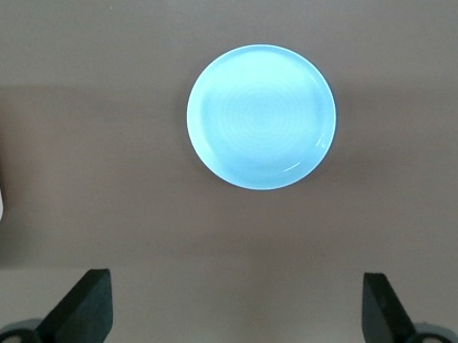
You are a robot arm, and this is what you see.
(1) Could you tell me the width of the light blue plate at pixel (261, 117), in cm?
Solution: 18.6 centimetres or so.
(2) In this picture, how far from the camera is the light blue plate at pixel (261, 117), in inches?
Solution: I'd say 21.5 inches.
